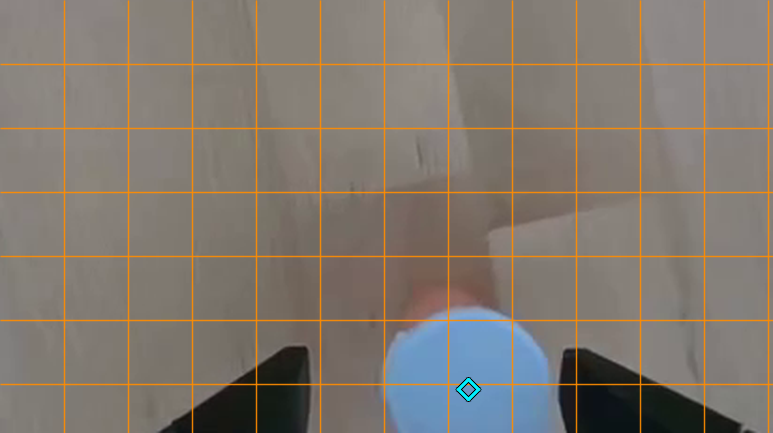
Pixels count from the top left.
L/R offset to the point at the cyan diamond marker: Right: 0.3 centimetres.
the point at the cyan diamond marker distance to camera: 9.6 centimetres.
